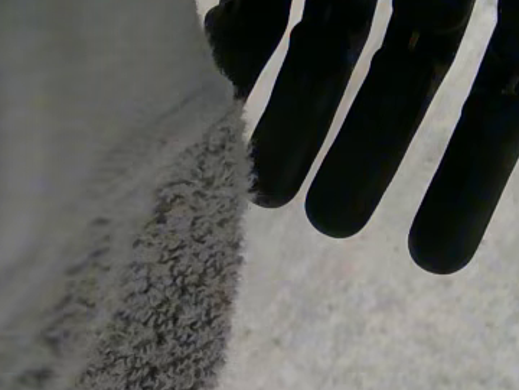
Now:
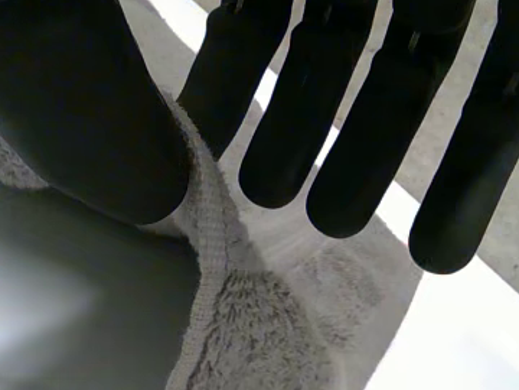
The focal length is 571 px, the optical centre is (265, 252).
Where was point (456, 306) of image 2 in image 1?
out of view
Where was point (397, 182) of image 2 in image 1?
out of view
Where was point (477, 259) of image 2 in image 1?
out of view
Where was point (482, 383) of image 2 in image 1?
out of view
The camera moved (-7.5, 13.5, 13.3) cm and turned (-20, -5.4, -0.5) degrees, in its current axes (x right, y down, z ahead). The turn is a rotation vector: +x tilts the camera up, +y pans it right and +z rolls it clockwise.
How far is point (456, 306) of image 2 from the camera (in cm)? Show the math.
In image 1: out of view, so can't triangulate
Depth ≈ 44.3 cm
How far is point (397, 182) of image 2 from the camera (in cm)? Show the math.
In image 1: out of view, so can't triangulate
Depth ≈ 60.8 cm
